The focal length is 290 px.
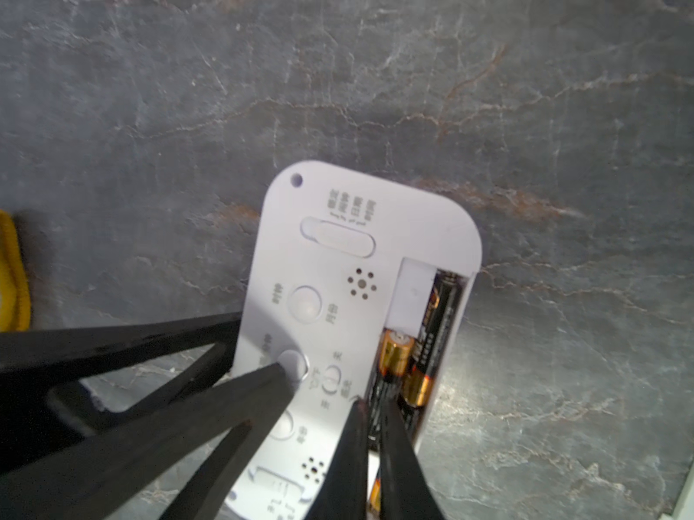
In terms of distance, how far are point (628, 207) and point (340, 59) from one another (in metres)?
0.14

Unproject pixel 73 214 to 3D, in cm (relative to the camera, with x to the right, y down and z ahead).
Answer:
(-15.8, -2.5, 18.3)

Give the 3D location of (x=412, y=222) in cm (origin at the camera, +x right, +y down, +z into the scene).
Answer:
(2.1, -1.1, 9.1)

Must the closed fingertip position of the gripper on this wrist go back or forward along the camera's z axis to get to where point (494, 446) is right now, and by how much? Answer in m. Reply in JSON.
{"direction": "forward", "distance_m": 0.045}

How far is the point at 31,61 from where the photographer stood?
6.89 inches

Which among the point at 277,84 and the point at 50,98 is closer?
the point at 277,84

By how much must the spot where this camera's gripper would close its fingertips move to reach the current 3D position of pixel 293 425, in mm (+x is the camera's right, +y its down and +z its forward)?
(-28, 8, 14)

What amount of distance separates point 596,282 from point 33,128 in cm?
30.6

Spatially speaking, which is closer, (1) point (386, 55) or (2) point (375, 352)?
(2) point (375, 352)

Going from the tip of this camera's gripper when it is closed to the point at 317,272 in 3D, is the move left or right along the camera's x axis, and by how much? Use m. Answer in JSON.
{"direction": "left", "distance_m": 0.018}

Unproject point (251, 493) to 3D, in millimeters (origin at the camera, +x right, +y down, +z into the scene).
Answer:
(-36, 84, 119)

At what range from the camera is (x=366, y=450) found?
0.08 m

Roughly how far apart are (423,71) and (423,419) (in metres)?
0.13

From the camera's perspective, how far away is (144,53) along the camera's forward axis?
15.7cm

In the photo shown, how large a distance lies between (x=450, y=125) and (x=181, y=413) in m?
0.14

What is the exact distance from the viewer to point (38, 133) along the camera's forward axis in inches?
7.13

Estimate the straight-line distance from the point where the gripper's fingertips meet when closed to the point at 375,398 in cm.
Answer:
0.7

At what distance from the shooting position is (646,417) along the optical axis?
0.12 meters

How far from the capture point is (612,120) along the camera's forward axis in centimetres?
11.0

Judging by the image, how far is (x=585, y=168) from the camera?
11.5 cm

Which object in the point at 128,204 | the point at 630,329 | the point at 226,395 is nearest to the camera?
the point at 226,395

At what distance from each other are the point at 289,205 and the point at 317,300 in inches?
1.22

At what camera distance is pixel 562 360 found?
12.8 cm

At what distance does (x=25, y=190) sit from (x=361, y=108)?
20.6 cm

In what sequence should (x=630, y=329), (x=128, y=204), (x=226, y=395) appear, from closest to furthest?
(x=226, y=395) → (x=630, y=329) → (x=128, y=204)

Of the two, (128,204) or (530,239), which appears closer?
(530,239)

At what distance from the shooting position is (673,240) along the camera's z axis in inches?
4.35
